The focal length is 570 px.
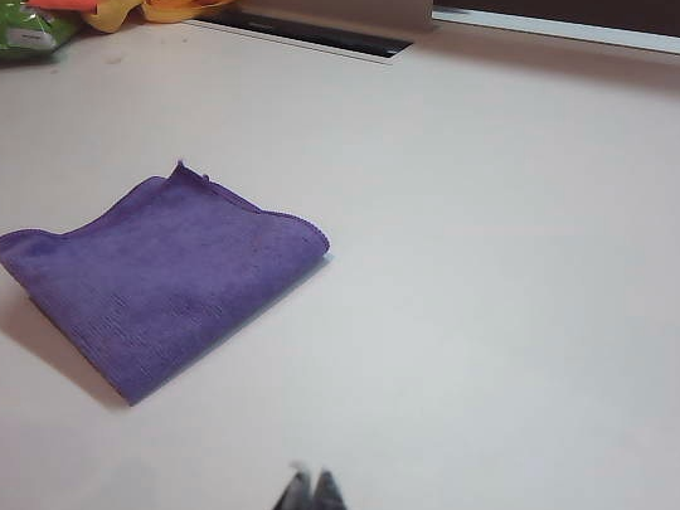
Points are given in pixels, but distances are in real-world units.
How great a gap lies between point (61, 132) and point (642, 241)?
21.11 inches

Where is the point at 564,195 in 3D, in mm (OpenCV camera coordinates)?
(168, -44, 420)

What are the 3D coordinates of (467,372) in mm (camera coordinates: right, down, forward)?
(69, 63, 304)

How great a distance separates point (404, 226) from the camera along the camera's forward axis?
412mm

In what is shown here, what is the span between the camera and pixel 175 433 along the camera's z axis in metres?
0.296

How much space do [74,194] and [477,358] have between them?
363 mm

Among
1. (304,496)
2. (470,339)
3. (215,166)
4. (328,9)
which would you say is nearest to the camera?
(304,496)

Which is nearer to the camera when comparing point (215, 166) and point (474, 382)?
point (474, 382)

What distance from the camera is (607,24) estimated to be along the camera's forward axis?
61.4cm

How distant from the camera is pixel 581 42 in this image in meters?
0.652

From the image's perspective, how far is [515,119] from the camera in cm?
52.2

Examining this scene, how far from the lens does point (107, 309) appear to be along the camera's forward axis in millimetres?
339

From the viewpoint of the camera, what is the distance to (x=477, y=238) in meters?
0.392

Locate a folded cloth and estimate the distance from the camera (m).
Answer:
(163, 267), 0.376 m

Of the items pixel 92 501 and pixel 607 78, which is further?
pixel 607 78

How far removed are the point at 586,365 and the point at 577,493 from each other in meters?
0.074

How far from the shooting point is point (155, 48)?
30.28 inches

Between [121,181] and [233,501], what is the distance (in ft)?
1.070
